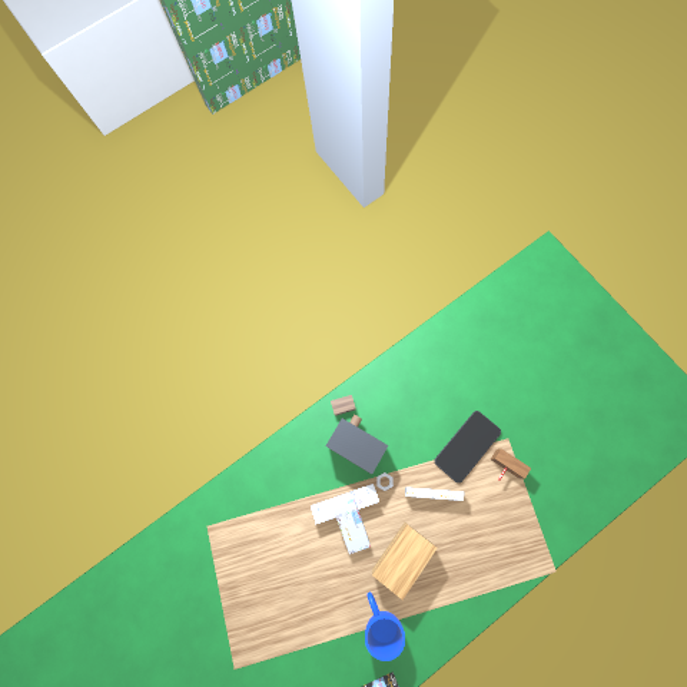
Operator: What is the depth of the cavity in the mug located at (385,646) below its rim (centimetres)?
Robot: Approx. 6cm
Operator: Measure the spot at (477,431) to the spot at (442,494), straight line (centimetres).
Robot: Approx. 15cm
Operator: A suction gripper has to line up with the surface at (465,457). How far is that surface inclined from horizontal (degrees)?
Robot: Approx. 0 deg
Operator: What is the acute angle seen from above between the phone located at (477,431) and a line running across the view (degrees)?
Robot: Approx. 48 deg
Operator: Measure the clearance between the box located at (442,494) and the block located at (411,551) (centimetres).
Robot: Approx. 5cm
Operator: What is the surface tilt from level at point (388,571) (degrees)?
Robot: Approx. 1 deg
